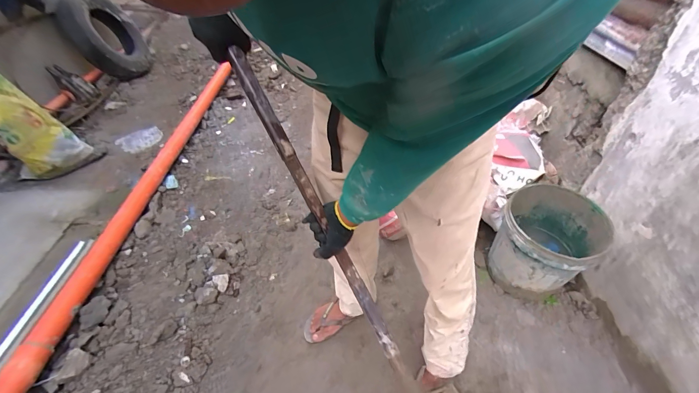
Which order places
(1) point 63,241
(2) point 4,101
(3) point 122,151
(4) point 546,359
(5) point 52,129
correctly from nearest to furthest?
(4) point 546,359, (1) point 63,241, (2) point 4,101, (5) point 52,129, (3) point 122,151

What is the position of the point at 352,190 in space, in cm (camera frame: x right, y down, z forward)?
(0.5, -1.1, 54.8)

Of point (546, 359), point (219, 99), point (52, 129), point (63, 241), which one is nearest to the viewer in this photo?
point (546, 359)

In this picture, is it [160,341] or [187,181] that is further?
[187,181]

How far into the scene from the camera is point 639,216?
0.958 metres

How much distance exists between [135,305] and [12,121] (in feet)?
4.084

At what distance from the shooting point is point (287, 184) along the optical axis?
5.488ft

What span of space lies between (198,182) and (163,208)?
8.34 inches

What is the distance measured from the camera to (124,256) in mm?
1341

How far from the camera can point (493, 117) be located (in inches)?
9.96

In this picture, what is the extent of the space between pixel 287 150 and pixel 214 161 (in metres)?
1.290

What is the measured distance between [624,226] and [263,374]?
1.247 meters

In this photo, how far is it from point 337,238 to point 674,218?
0.914 metres

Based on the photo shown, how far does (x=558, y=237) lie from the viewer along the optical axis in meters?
1.199

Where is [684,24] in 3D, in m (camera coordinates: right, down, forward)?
(0.853, -0.439, 0.812)

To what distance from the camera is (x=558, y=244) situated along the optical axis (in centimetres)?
118.6

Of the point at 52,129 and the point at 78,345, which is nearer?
the point at 78,345

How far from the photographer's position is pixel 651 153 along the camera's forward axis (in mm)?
916

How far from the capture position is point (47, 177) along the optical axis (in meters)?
1.757

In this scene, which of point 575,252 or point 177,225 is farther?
point 177,225

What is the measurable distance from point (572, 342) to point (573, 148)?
2.717 ft

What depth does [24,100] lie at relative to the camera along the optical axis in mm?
1661

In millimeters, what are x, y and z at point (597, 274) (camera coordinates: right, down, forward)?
(861, 270, 1105)
